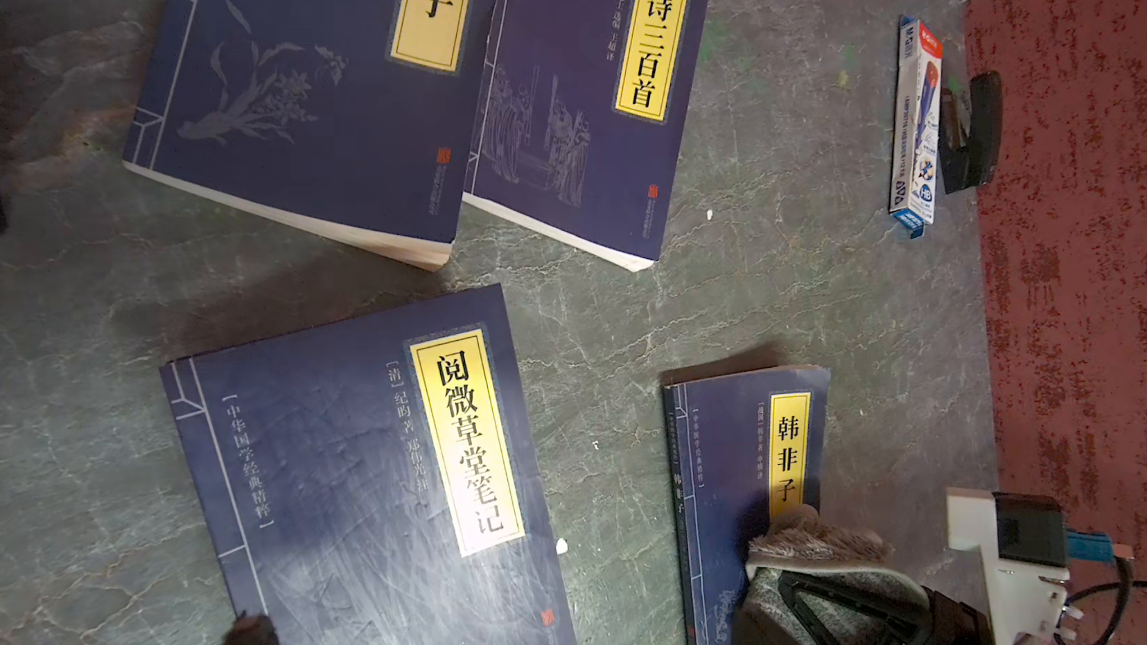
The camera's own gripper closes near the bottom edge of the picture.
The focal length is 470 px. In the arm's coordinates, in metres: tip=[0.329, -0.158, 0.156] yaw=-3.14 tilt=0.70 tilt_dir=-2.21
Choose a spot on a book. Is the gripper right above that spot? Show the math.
Book: at (356, 427)
Where the gripper would land: (387, 522)
Offset right in the image ≈ -0.014 m
Offset up in the image ≈ 0.036 m
Image right, in the arm's axes = (cos(yaw), sin(yaw)) = (cos(-3.14), sin(-3.14)) = (-1.000, -0.002)
Image up, in the arm's axes = (-sin(yaw), cos(yaw)) = (0.002, -1.000)
Move = offset right × image right + offset up × image up = -0.014 × (-1.000, -0.002) + 0.036 × (0.002, -1.000) = (0.014, -0.036) m
Goal = tip + move = (0.329, -0.158) + (0.014, -0.036) = (0.343, -0.194) m
Distance to move = √(0.014² + (-0.036)²) = 0.039 m
Lined up (within 0.02 m)? 0.039 ≥ 0.02, so no
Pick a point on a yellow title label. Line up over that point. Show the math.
Yellow title label: at (458, 393)
Where the gripper would land: (387, 522)
Offset right in the image ≈ 0.025 m
Offset up in the image ≈ 0.049 m
Image right, in the arm's axes = (cos(yaw), sin(yaw)) = (cos(-3.14), sin(-3.14)) = (-1.000, -0.002)
Image up, in the arm's axes = (-sin(yaw), cos(yaw)) = (0.002, -1.000)
Move = offset right × image right + offset up × image up = 0.025 × (-1.000, -0.002) + 0.049 × (0.002, -1.000) = (-0.025, -0.049) m
Goal = tip + move = (0.329, -0.158) + (-0.025, -0.049) = (0.304, -0.207) m
Distance to move = √((-0.025)² + (-0.049)²) = 0.055 m
Lined up already (within 0.02 m)? 0.055 ≥ 0.02, so no
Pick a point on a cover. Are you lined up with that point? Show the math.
Cover: at (305, 104)
Where the gripper would land: (387, 522)
Offset right in the image ≈ -0.035 m
Offset up in the image ≈ 0.167 m
Image right, in the arm's axes = (cos(yaw), sin(yaw)) = (cos(-3.14), sin(-3.14)) = (-1.000, -0.002)
Image up, in the arm's axes = (-sin(yaw), cos(yaw)) = (0.002, -1.000)
Move = offset right × image right + offset up × image up = -0.035 × (-1.000, -0.002) + 0.167 × (0.002, -1.000) = (0.035, -0.167) m
Goal = tip + move = (0.329, -0.158) + (0.035, -0.167) = (0.364, -0.325) m
Distance to move = √(0.035² + (-0.167)²) = 0.171 m
Lined up (within 0.02 m)? 0.171 ≥ 0.02, so no
